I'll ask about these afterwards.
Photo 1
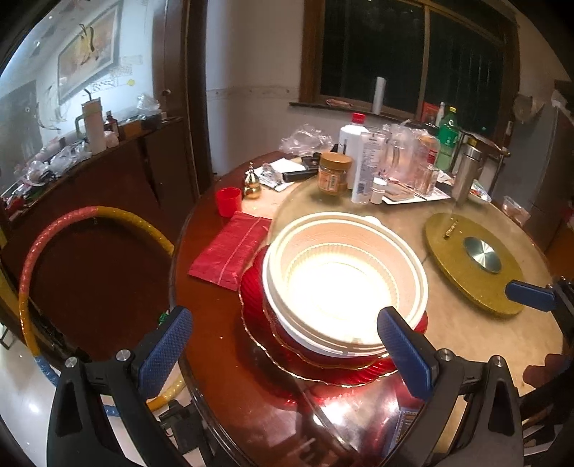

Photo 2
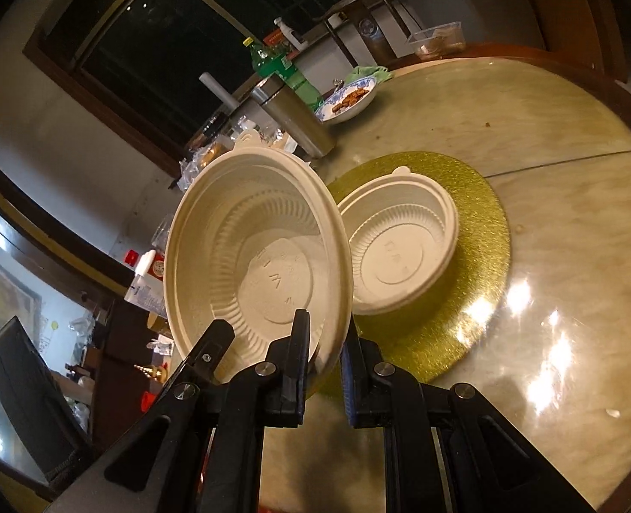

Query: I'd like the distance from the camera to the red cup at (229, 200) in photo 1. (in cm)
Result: I'd say 42.9 centimeters.
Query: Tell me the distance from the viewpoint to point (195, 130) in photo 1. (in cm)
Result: Roughly 140.1 centimeters.
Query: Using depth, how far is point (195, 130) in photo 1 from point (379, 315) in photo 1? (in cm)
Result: Looks like 172.4 centimeters.
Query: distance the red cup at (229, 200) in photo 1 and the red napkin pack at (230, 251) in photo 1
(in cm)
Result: That's roughly 13.0 centimeters.
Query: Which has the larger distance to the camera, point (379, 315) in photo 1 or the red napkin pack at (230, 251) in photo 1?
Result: My answer is the red napkin pack at (230, 251) in photo 1.
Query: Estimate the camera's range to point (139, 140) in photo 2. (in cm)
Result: Depth: 120.3 centimeters.
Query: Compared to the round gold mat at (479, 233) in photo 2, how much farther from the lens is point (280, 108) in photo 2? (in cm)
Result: 19.8 centimeters.
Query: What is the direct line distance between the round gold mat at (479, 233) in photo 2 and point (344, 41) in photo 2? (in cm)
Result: I get 144.5 centimeters.
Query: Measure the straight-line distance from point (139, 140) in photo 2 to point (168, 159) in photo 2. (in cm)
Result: They're about 23.4 centimeters apart.
